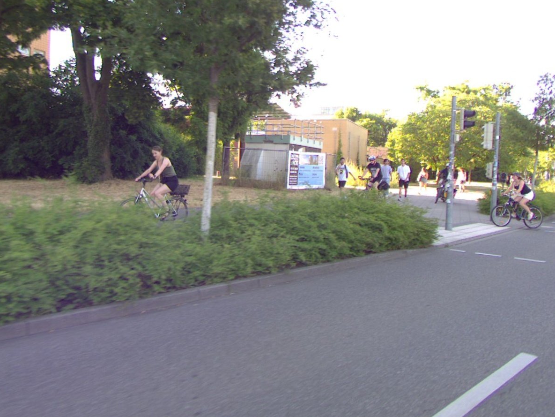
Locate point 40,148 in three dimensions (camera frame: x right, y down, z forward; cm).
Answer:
(-1215, -290, 2238)

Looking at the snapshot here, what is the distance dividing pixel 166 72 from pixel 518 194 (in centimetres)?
1274

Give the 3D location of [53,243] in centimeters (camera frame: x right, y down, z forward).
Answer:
(-235, 37, 466)

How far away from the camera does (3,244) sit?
4189 mm

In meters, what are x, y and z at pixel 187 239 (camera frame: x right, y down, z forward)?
(-1.09, 0.37, 5.58)

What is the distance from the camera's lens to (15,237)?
445cm

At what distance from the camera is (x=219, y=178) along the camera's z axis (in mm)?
23386

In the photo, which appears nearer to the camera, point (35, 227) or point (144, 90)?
point (35, 227)

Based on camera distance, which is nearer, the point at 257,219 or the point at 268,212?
the point at 257,219

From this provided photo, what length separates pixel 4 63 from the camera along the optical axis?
33.6 ft

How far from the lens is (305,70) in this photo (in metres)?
6.49

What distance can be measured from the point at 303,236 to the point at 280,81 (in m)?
2.58

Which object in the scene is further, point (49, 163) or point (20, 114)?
point (49, 163)

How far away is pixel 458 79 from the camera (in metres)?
54.9

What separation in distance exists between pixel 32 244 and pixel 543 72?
2220 centimetres

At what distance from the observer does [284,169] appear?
23.5 metres

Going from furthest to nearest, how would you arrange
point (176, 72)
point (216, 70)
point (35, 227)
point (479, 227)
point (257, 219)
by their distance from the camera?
point (479, 227)
point (216, 70)
point (257, 219)
point (176, 72)
point (35, 227)

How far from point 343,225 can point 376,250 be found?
1.48 m

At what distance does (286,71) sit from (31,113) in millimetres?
17185

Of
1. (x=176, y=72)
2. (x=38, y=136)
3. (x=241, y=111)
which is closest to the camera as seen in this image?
(x=176, y=72)

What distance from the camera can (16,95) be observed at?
67.9ft

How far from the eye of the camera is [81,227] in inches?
180

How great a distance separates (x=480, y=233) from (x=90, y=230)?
10400mm
